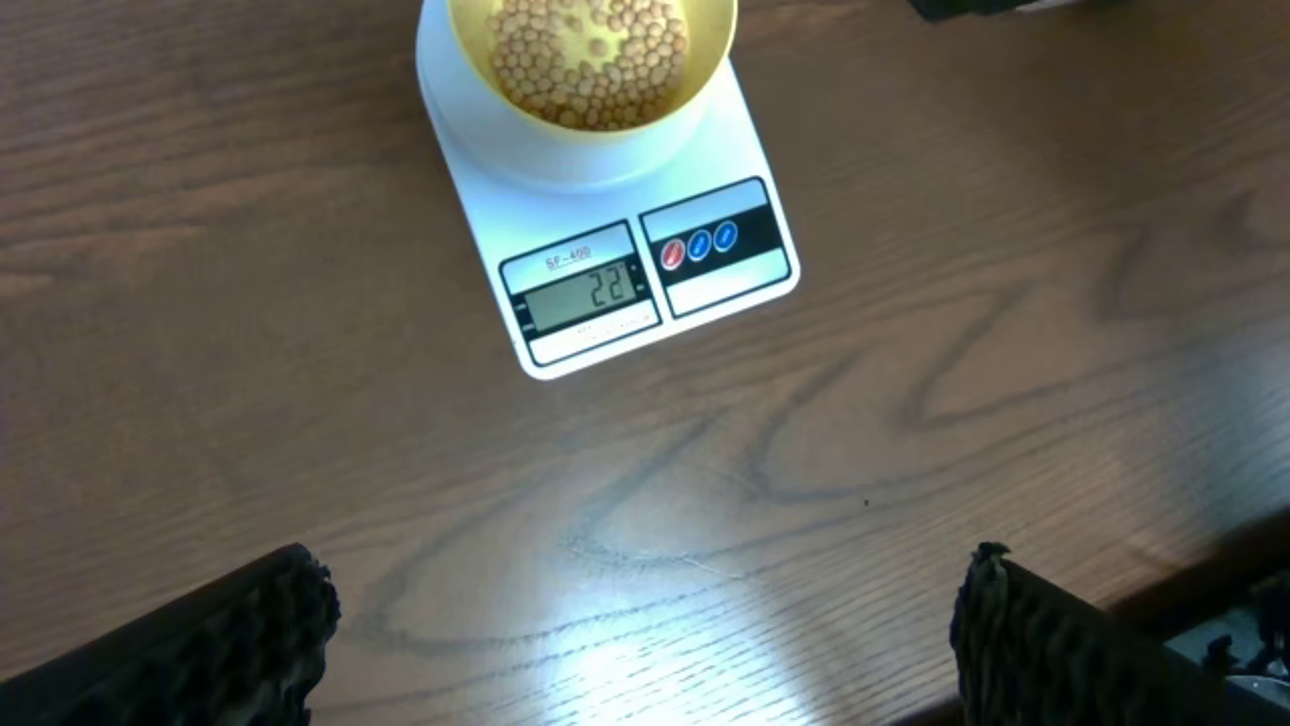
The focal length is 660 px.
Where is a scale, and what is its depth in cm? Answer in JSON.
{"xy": [633, 240], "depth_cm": 32.7}
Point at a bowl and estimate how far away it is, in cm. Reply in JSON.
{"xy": [718, 33], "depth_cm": 28.2}
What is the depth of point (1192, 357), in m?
0.385
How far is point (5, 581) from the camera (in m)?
0.306
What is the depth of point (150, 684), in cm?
6.2
